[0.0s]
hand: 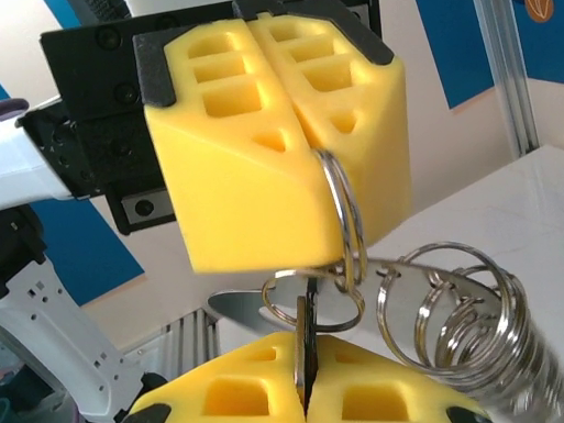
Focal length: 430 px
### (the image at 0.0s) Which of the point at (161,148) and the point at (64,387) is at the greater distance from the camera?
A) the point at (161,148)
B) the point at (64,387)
B) the point at (64,387)

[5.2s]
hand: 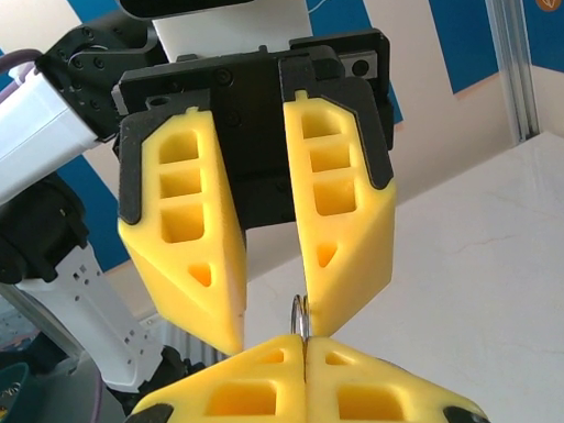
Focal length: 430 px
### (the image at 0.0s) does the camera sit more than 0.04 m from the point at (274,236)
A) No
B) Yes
B) Yes

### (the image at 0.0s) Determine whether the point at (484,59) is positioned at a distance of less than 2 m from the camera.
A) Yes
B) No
A) Yes

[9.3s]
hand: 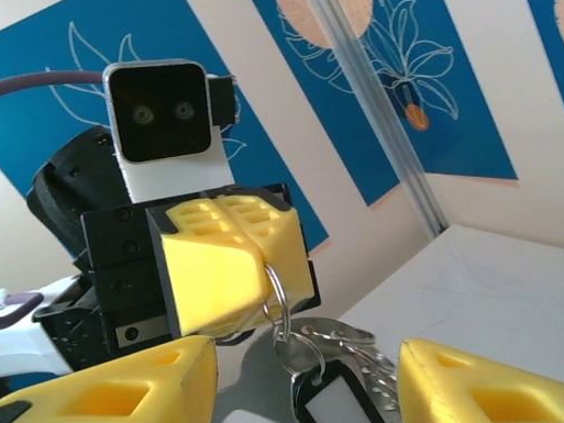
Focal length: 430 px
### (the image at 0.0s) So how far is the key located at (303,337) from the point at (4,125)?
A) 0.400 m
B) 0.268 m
B) 0.268 m

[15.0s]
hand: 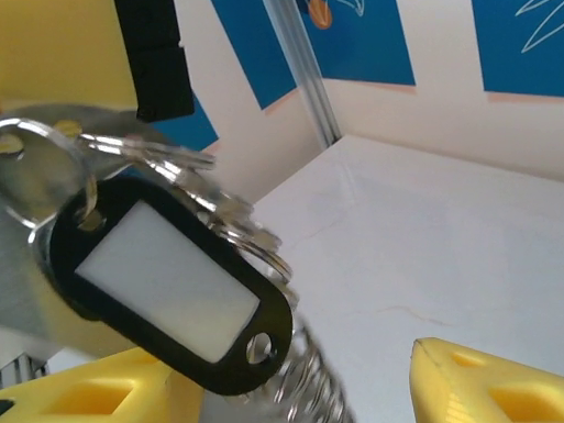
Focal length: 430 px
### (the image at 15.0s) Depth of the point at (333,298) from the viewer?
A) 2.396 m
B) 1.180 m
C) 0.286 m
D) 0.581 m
D) 0.581 m

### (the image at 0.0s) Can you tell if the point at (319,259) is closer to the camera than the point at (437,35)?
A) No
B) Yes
B) Yes

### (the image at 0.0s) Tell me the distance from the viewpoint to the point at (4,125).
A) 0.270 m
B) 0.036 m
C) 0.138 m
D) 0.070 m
A) 0.270 m

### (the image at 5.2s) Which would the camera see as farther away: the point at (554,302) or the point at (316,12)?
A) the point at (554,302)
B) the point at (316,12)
B) the point at (316,12)

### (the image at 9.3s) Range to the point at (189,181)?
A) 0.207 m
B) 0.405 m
A) 0.207 m

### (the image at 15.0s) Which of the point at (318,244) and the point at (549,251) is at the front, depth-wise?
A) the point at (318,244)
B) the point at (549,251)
B) the point at (549,251)

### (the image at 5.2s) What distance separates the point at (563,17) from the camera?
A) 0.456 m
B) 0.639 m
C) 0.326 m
B) 0.639 m

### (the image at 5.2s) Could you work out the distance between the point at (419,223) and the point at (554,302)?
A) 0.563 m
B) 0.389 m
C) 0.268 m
C) 0.268 m

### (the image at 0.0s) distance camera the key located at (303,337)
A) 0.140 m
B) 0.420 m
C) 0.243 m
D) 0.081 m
D) 0.081 m

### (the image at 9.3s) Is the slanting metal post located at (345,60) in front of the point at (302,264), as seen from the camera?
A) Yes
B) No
B) No

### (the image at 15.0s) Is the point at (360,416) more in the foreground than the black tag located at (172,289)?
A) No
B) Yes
A) No

